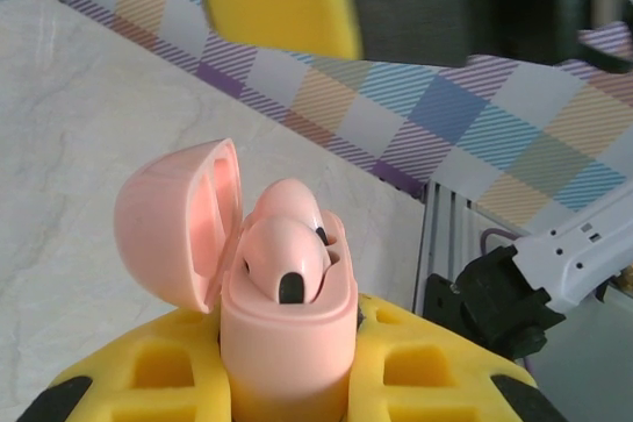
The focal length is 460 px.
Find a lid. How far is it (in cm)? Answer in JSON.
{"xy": [178, 208], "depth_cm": 6.2}
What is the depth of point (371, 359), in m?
0.07
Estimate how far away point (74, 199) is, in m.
0.47
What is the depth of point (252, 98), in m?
0.80
